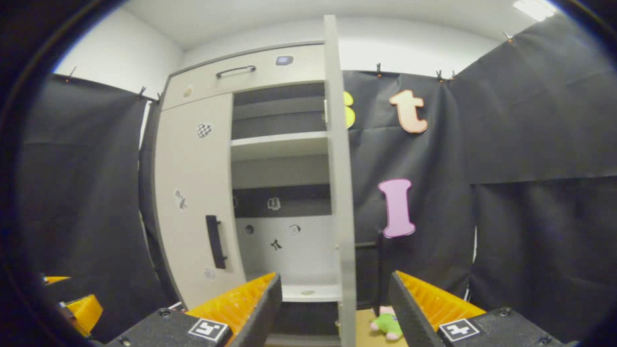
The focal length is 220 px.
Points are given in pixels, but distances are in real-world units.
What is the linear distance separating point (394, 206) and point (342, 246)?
2.734ft

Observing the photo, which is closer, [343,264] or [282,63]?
[343,264]

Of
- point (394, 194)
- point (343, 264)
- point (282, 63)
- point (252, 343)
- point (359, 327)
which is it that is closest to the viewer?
point (252, 343)

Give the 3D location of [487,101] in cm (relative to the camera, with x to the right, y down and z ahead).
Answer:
(84.3, -43.7, 70.4)

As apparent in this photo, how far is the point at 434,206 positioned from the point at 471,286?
25.42 inches

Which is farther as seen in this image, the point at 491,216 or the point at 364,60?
the point at 364,60

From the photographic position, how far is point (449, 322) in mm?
55

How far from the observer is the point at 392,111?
3.326ft

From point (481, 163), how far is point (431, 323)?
1.098 metres

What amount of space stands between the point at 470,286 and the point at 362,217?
0.863 meters

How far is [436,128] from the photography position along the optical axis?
96.6cm

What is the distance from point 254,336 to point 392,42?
1635 millimetres

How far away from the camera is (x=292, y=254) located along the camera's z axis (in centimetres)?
76.0

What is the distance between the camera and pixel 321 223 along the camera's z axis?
0.759 m

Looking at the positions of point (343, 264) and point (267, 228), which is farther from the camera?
point (267, 228)

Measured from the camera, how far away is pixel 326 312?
25.15 inches

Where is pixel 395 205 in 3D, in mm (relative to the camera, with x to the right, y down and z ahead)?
(410, 165, 935)

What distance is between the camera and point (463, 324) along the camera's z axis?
0.048 m

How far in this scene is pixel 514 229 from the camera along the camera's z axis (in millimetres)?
583

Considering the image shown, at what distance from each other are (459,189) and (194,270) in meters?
1.210

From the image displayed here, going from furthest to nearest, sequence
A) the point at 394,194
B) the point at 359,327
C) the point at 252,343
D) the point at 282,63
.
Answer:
the point at 394,194 → the point at 359,327 → the point at 282,63 → the point at 252,343

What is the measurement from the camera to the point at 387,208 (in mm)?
941

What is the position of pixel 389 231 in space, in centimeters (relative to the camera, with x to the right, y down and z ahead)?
(38.3, 31.0, 92.2)
